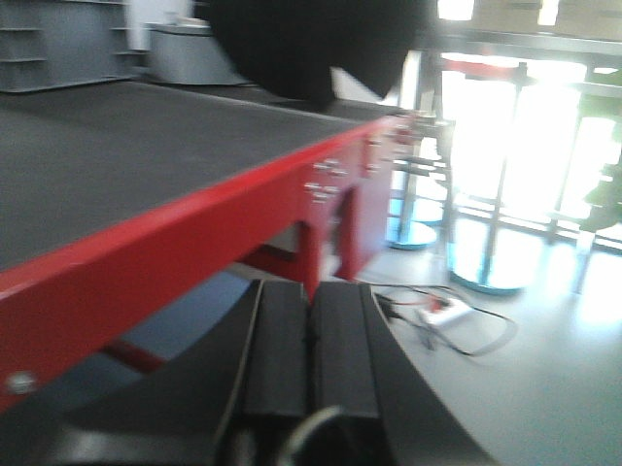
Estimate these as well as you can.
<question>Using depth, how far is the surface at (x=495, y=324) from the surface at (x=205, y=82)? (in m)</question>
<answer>1.32 m</answer>
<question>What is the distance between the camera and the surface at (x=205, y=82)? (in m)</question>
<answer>1.39 m</answer>
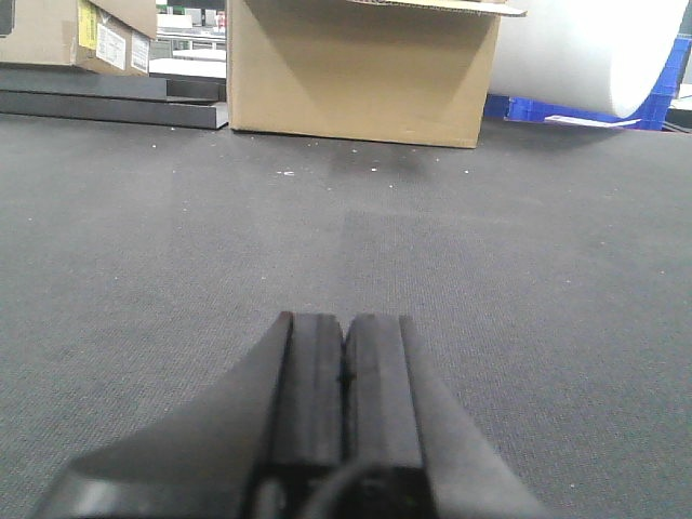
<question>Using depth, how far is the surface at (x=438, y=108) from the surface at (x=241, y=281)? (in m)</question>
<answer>0.61 m</answer>
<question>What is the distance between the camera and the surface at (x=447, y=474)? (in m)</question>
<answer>0.07 m</answer>
